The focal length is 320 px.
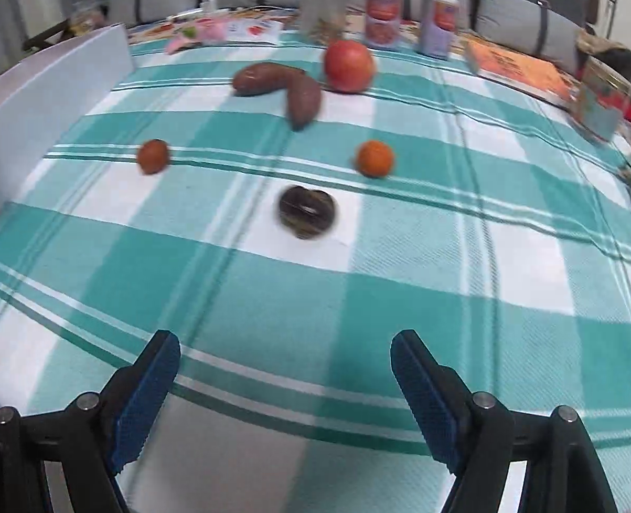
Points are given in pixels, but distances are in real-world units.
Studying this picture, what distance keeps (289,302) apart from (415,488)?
0.415 feet

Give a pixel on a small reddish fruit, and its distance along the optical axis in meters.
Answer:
[152,155], 0.243 meters

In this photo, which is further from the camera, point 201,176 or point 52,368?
point 201,176

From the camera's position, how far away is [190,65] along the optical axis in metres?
0.432

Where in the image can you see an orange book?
[514,69]

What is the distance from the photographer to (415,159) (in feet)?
0.901

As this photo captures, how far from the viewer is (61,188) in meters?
0.250

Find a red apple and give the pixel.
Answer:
[349,64]

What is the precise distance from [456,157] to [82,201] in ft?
1.171

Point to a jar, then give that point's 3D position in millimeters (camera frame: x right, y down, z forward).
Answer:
(321, 11), at (22, -417, 436)

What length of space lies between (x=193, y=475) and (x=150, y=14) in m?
1.694

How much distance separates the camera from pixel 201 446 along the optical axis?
13.4cm

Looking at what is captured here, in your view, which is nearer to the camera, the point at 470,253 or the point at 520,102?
the point at 470,253

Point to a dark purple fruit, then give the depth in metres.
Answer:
[307,212], 0.198 metres

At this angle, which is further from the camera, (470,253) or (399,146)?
(399,146)

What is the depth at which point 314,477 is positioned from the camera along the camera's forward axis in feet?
0.421

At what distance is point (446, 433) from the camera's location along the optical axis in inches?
2.79

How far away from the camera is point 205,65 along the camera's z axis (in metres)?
0.426

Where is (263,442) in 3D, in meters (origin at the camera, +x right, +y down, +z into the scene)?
(-0.024, 0.091, 0.138)

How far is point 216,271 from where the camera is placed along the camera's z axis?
19.7cm

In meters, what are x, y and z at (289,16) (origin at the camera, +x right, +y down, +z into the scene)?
(-0.072, -0.874, 0.937)

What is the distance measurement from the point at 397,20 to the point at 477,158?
0.333 metres
